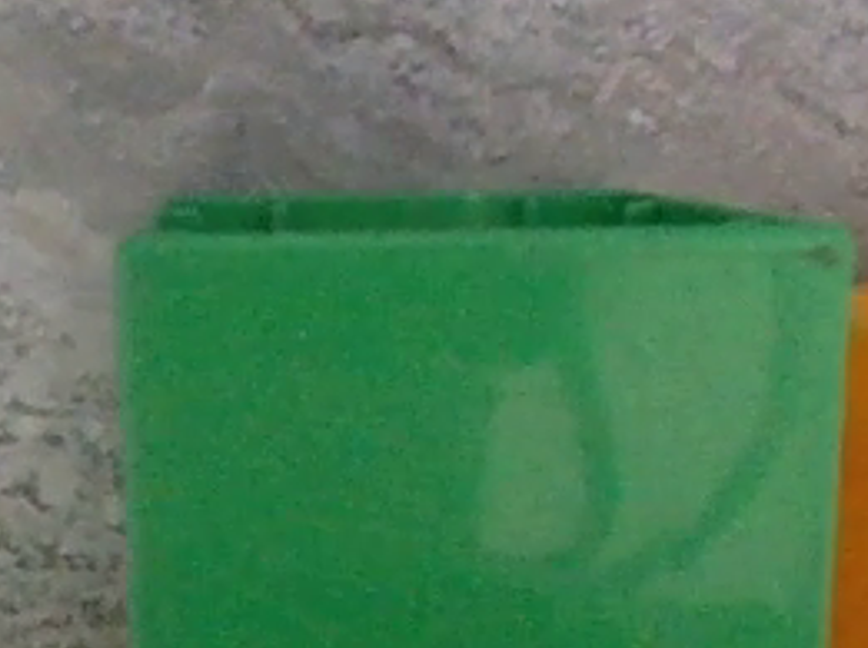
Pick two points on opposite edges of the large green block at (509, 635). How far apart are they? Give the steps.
Real size ≈ 3.1 cm
Opposite edges: (138, 640), (823, 631)
Apparent size = √((823 - 138)² + (640 - 631)²) = 685 px
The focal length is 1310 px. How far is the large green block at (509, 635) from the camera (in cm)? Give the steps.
Depth = focal length · real size / apparent size = 1310 · 3.1 / 685 = 5.9 cm
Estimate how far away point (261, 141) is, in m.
0.08
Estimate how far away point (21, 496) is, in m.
0.09
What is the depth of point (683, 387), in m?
0.06
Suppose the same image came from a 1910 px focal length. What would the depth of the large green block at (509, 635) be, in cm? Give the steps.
Depth = focal length · real size / apparent size = 1910 · 3.1 / 685 = 8.6 cm
